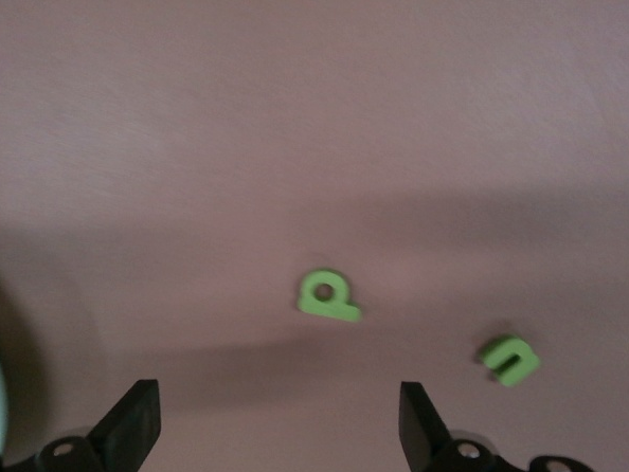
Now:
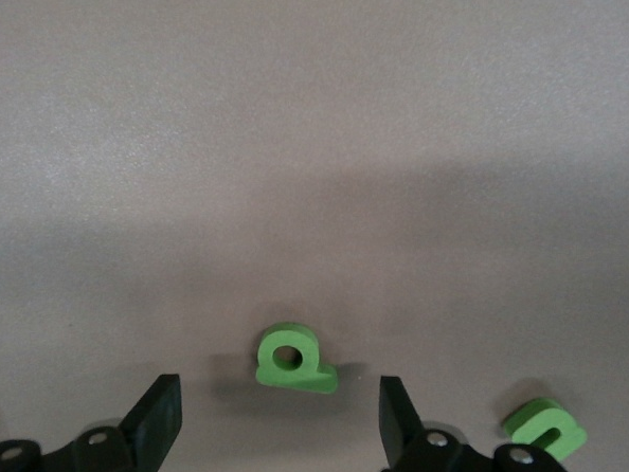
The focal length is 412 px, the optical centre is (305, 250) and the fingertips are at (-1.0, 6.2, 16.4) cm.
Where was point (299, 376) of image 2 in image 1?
[331, 307]
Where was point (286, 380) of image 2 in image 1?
[321, 309]
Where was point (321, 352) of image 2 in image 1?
[350, 291]
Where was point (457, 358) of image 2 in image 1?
[448, 300]
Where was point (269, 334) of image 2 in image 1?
[311, 274]
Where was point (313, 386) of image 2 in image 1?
[342, 315]
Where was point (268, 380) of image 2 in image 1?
[307, 308]
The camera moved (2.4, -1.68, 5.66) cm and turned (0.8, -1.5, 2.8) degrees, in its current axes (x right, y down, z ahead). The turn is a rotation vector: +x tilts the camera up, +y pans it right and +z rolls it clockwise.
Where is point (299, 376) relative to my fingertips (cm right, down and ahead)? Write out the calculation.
Same point in image 1: (331, 307)
Lens distortion: small
Corrected for the turn = (331, 307) rotated by (-0.8, 1.5, -2.8) degrees = (345, 311)
Disparity in y = 311 - 376 = -65 px
Pixels from centre = 311 - 250 = 61 px
Depth = (focal length * move down - pixels from centre * move ahead) / disparity = (412 * (-1.68) - 61 * 5.66) / (-65) = (-692.16 - 345.26) / (-65) = -1037.42 / (-65) = 16.0 cm
Right of the camera = (x - centre x) * depth / focal length = (299 - 305) * 16.0 / 412 = -0.2 cm
Down from the camera = (y - centre y) * depth / focal length = (376 - 250) * 16.0 / 412 = 4.9 cm
From the fingertips = (right, down, depth) - fingertips = (-0.2, 4.9, 16.0) - (-1.0, 6.2, 16.4) = (0.8, -1.3, -0.4) cm
Between the fingers? maybe
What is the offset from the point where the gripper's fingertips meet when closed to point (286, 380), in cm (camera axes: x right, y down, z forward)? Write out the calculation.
Same point in image 1: (321, 309)
Lens distortion: small
Corrected for the turn = (321, 309) rotated by (-0.8, 1.5, -2.8) degrees = (335, 314)
Disparity in y = 314 - 380 = -66 px
Pixels from centre = 314 - 250 = 64 px
Depth = (focal length * move down - pixels from centre * move ahead) / disparity = (412 * (-1.68) - 64 * 5.66) / (-66) = (-692.16 - 362.24) / (-66) = -1054.4 / (-66) = 16.0 cm
Right of the camera = (x - centre x) * depth / focal length = (286 - 305) * 16.0 / 412 = -0.7 cm
Down from the camera = (y - centre y) * depth / focal length = (380 - 250) * 16.0 / 412 = 5.0 cm
From the fingertips = (right, down, depth) - fingertips = (-0.7, 5.0, 16.0) - (-1.0, 6.2, 16.4) = (0.3, -1.2, -0.4) cm
Between the fingers? maybe
